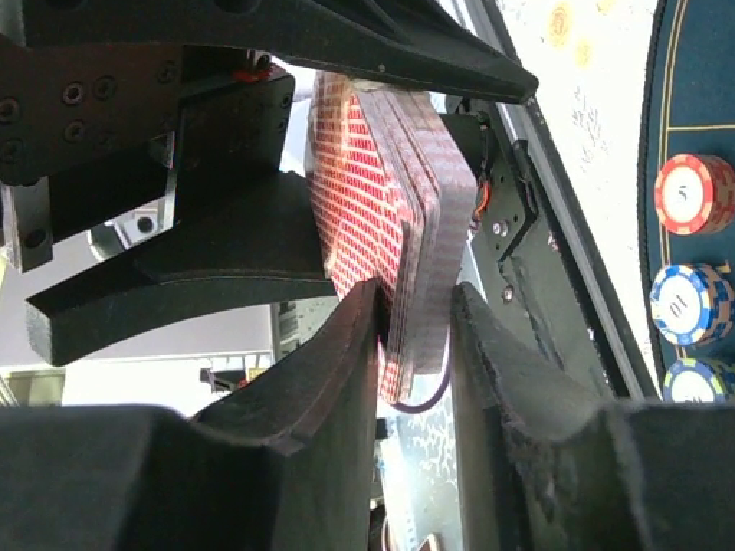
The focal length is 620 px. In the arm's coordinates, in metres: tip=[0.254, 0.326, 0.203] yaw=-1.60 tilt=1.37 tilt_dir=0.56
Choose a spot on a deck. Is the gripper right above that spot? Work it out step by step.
Deck: pixel (387, 184)
Going straight down, the gripper lands at: (416, 289)
Error right in the image ≈ 0.018 m (as if seen from straight overhead; perspective puts the point's pixel left of the landing spot)
Error up in the image ≈ 0.023 m
Image right, in the arm's axes = (cos(yaw), sin(yaw)) = (cos(-1.60), sin(-1.60)) = (-0.029, -1.000)
Image up, in the arm's axes = (-sin(yaw), cos(yaw)) = (1.000, -0.029)
Move = error right × image right + error up × image up = 0.018 × (-0.029, -1.000) + 0.023 × (1.000, -0.029) = (0.022, -0.019) m
New position = tip + move = (0.254, 0.326) + (0.022, -0.019) = (0.276, 0.307) m
Length of the move = √(0.022² + (-0.019)²) = 0.029 m
Lined up (within 0.02 m)? 0.029 ≥ 0.02, so no
